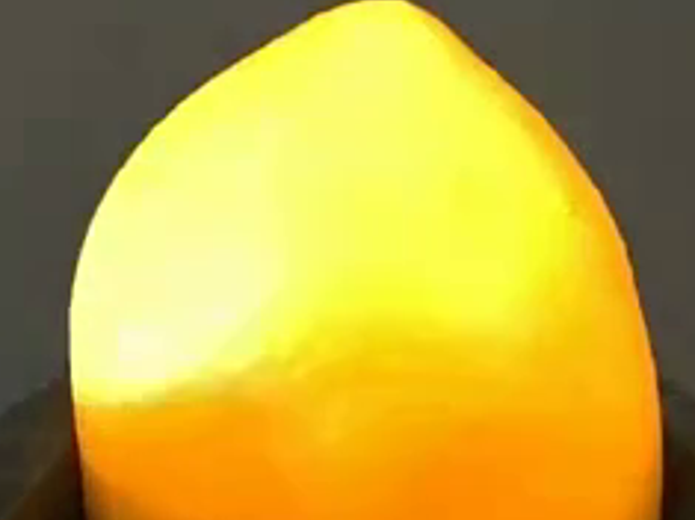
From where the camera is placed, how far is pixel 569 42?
0.17m

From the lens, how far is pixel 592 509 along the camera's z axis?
0.08m

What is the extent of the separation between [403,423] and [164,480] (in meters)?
0.02

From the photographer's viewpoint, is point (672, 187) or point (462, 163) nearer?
point (462, 163)

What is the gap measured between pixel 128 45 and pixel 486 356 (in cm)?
10.4

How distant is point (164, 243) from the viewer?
8.1 cm

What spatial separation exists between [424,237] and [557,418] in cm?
1.8

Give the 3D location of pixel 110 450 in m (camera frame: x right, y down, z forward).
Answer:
(-0.020, 0.016, 0.079)

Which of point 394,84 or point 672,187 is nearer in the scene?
point 394,84

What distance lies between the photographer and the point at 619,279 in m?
0.09

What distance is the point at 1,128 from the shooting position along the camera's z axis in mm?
152

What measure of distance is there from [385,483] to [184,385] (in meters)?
0.02

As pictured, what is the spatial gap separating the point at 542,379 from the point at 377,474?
0.01 m

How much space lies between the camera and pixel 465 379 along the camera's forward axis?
0.246 feet

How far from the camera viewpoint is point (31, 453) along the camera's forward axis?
0.08 meters

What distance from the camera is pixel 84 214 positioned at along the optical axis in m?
0.15

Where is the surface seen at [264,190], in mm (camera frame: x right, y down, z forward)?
(-7, -6, 79)

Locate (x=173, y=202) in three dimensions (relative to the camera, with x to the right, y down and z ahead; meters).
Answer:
(-0.015, -0.005, 0.082)

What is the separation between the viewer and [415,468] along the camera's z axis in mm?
75
